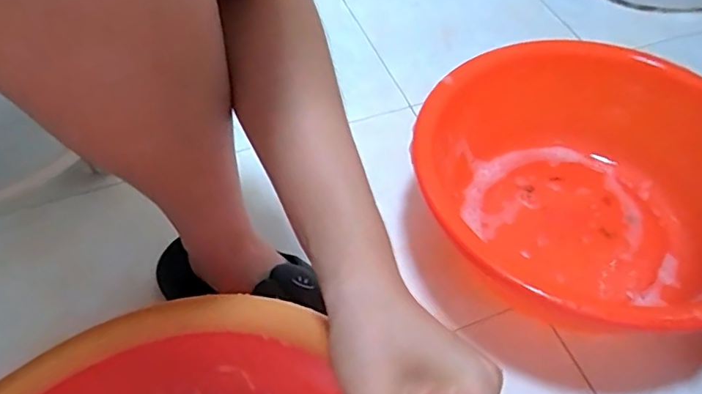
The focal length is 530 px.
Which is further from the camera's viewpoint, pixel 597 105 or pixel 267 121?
pixel 597 105

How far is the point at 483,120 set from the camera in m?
0.674

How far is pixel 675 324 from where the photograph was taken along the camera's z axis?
0.354m

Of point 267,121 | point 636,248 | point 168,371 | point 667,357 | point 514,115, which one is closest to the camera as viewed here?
point 267,121

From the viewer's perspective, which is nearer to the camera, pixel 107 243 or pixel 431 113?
pixel 431 113

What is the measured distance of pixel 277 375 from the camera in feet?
1.181

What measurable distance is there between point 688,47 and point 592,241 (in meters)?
0.465

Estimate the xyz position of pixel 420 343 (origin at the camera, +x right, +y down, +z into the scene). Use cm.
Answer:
(3.2, 6.7, 23.6)

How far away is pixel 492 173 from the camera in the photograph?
0.611 m

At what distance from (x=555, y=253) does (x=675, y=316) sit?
0.573ft

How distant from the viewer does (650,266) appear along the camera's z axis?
512mm

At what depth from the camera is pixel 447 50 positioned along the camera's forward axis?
2.404 ft

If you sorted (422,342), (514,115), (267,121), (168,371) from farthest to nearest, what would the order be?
(514,115), (168,371), (267,121), (422,342)

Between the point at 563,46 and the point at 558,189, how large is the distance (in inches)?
6.39

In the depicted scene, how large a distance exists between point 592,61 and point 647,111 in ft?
0.270

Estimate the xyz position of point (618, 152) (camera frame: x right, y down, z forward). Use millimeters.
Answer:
(312, -52, 592)

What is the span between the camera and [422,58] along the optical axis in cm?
73.8

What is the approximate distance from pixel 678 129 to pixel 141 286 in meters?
0.600

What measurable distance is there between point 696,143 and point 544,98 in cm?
17.0

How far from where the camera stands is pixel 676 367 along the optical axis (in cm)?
48.0

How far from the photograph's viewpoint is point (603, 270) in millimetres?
508

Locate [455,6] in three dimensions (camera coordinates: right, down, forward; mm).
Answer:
(165, -299, 822)

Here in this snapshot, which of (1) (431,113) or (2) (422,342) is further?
(1) (431,113)
